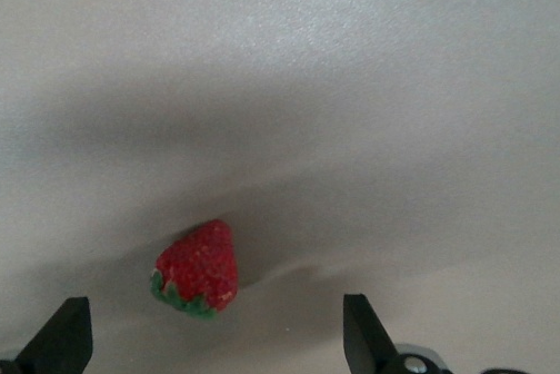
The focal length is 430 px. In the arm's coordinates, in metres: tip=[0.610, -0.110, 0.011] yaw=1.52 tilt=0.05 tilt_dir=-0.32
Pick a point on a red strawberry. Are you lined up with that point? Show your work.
Red strawberry: at (195, 277)
Spot straight below the gripper: (217, 303)
Offset right in the picture: about -0.007 m
Offset up in the picture: about 0.015 m
Picture right, in the arm's axes = (cos(yaw), sin(yaw)) = (cos(1.52), sin(1.52)) = (0.051, 0.999)
Picture up, in the arm's axes = (-sin(yaw), cos(yaw)) = (-0.999, 0.051)
Move = offset right * picture right + offset up * picture up = -0.007 * (0.051, 0.999) + 0.015 * (-0.999, 0.051) = (-0.015, -0.006) m
Target = tip + move = (0.610, -0.110) + (-0.015, -0.006) = (0.595, -0.116) m
Length of the move = sqrt((-0.015)^2 + (-0.006)^2) = 0.016 m
Lined up (within 0.02 m)? 0.016 < 0.02, so yes
